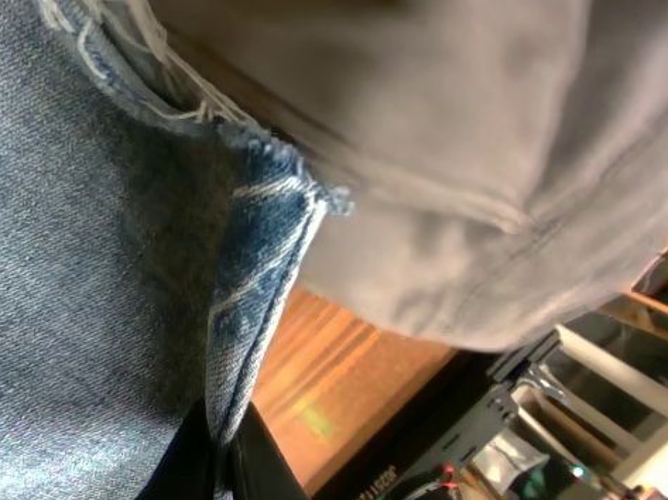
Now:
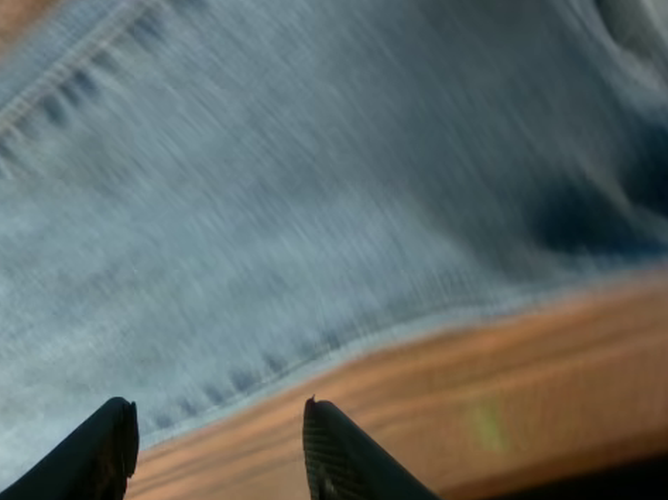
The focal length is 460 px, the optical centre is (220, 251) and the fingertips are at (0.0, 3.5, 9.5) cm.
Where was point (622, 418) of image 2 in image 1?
[389, 381]
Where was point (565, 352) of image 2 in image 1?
[341, 355]
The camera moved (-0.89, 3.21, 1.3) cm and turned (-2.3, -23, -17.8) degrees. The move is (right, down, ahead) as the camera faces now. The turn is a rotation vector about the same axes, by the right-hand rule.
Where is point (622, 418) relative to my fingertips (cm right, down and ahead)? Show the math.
Same point in image 1: (389, 381)
Lens distortion: small
Corrected for the turn = (389, 381) rotated by (2.3, 23, 17.8) degrees = (578, 480)
Shift in y = 480 - 418 = 62 px
Pixels from centre = 480 - 251 = 229 px
Depth = (focal length * move down - pixels from centre * move ahead) / shift = (460 * 3.21 - 229 * 1.3) / 62 = (1476.6 - 297.7) / 62 = 1178.9 / 62 = 19.0 cm
Right of the camera ~ 16.8 cm
Down from the camera ~ 7.0 cm
Offset = (right, down, depth) - fingertips = (16.8, 7.0, 19.0) - (0.0, 3.5, 9.5) = (16.8, 3.5, 9.5) cm
Between the fingers? no
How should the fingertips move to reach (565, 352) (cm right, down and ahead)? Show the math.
Same point in image 1: (341, 355)
Lens distortion: small
Corrected for the turn = (341, 355) rotated by (2.3, 23, 17.8) degrees = (523, 425)
Shift in y = 425 - 352 = 73 px
Pixels from centre = 425 - 251 = 174 px
Depth = (focal length * move down - pixels from centre * move ahead) / shift = (460 * 3.21 - 174 * 1.3) / 73 = (1476.6 - 226.2) / 73 = 1250.4 / 73 = 17.1 cm
Right of the camera ~ 13.0 cm
Down from the camera ~ 3.8 cm
Offset = (right, down, depth) - fingertips = (13.0, 3.8, 17.1) - (0.0, 3.5, 9.5) = (13.0, 0.3, 7.6) cm
Between the fingers? no
